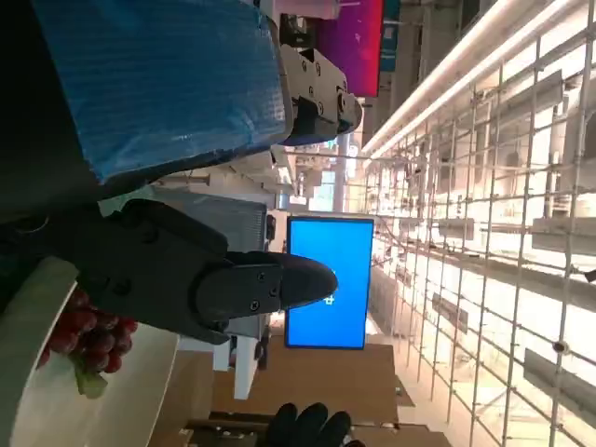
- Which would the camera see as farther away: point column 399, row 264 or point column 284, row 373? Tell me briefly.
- Point column 399, row 264 is further.
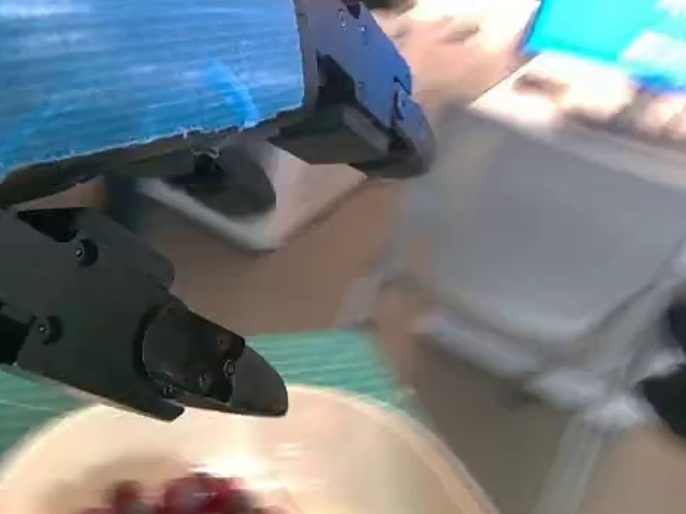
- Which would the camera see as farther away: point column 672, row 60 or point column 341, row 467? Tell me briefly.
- Point column 672, row 60 is further.
